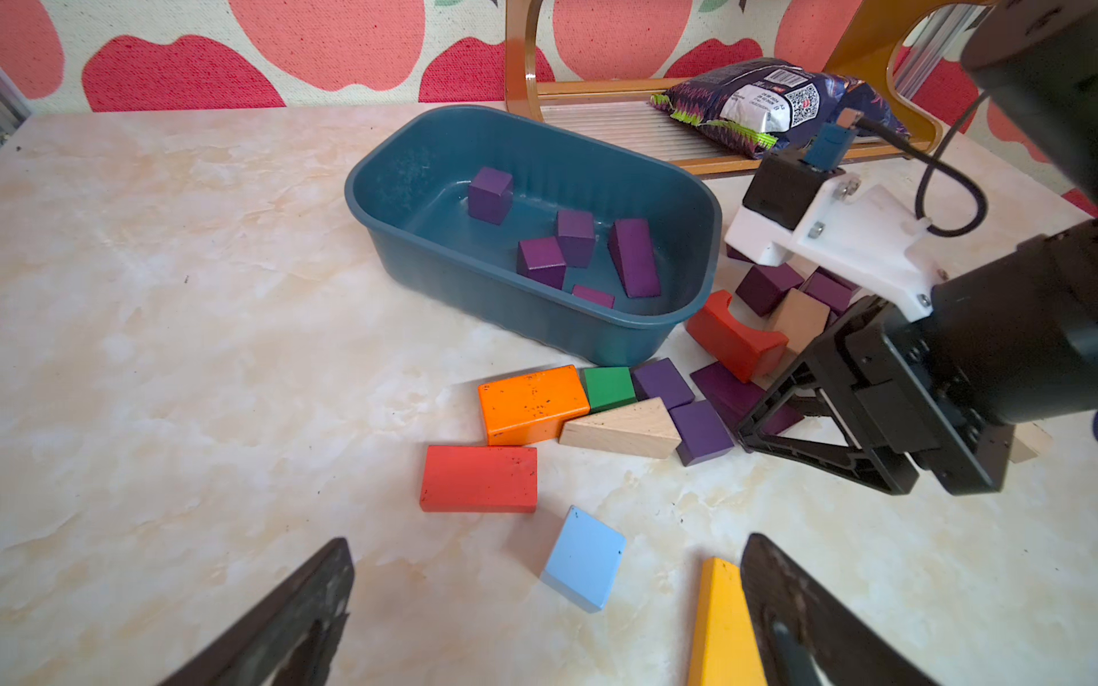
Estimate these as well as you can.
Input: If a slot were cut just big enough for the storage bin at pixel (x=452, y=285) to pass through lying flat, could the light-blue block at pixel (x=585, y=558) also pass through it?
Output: yes
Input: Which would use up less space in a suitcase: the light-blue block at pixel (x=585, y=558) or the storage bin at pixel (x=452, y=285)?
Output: the light-blue block
